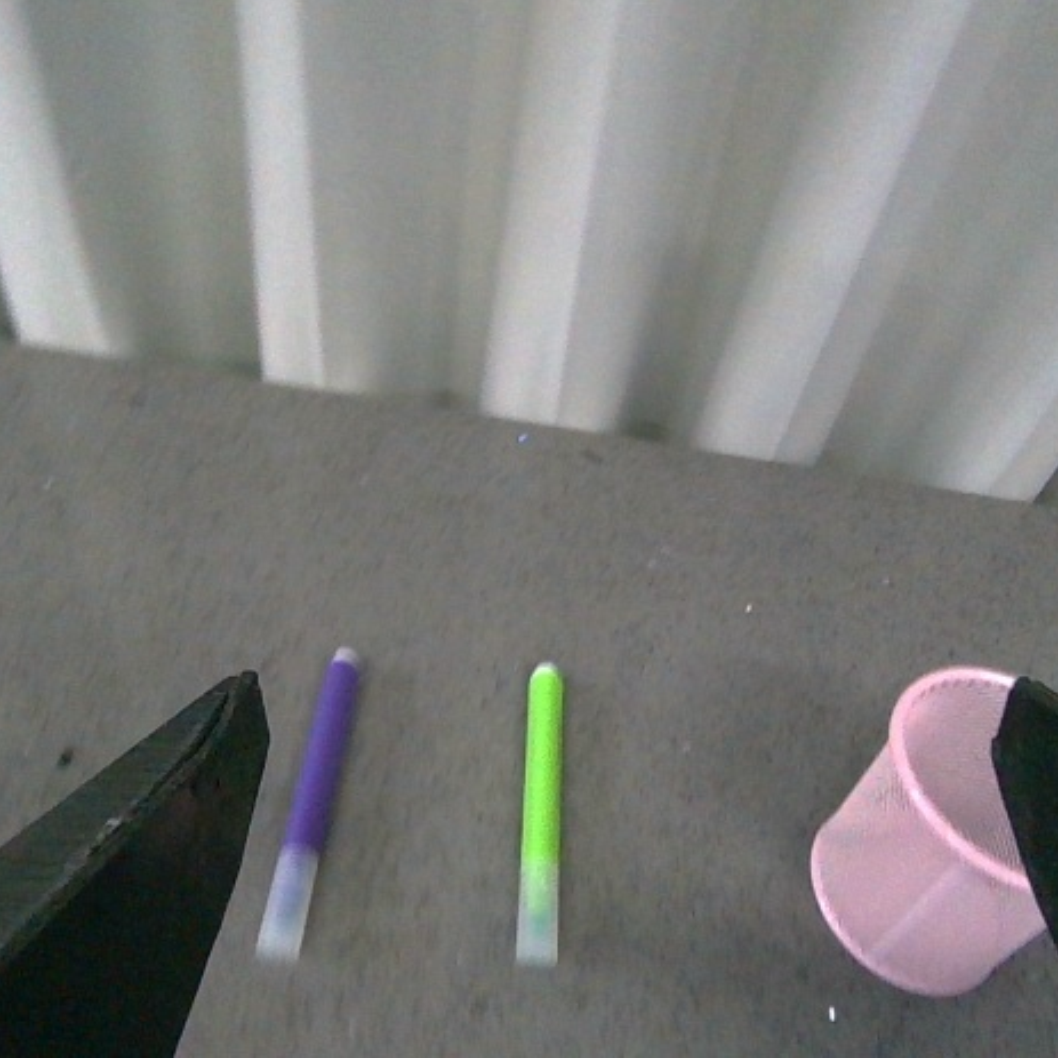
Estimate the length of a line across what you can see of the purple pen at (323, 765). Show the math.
Physical size ≈ 13.3 cm
Edges: (275, 959), (351, 653)
Apparent size = √((351 - 275)² + (959 - 653)²) = 315 px
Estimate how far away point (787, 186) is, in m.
0.492
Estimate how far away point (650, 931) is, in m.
0.354
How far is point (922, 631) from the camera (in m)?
0.501
